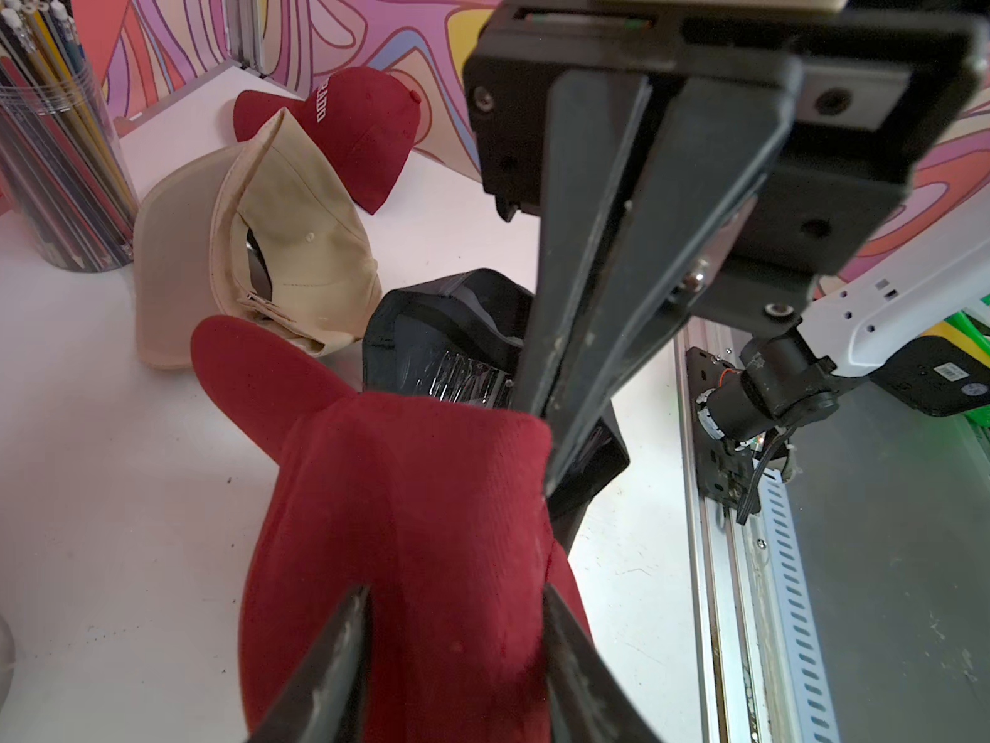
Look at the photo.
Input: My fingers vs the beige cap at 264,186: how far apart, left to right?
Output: left: 6.3 inches
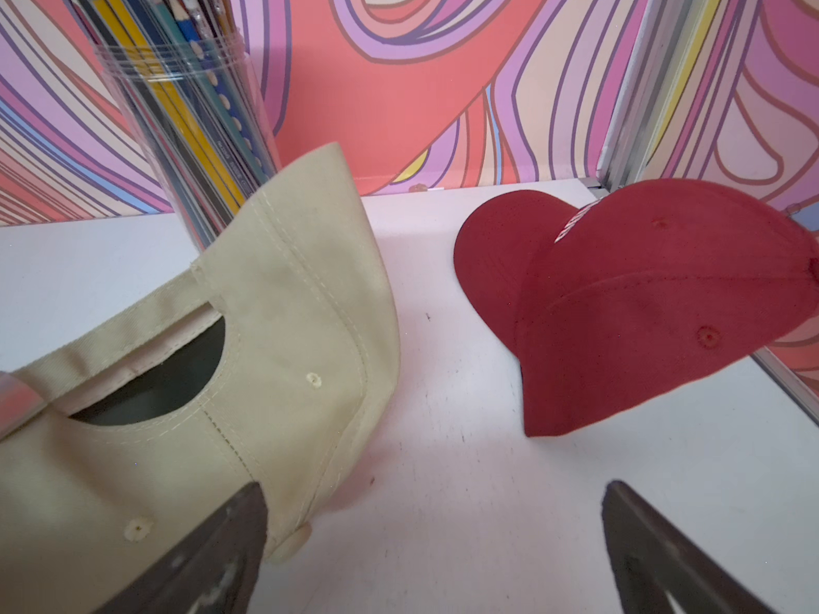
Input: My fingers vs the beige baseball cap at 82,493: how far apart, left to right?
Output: left: 5.8 inches
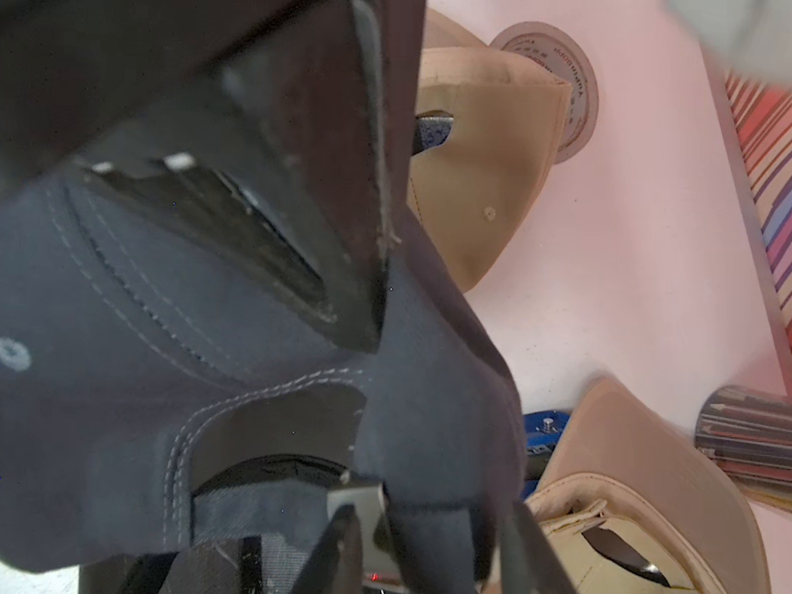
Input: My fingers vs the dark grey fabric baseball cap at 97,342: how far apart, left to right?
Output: left: 3.2 inches
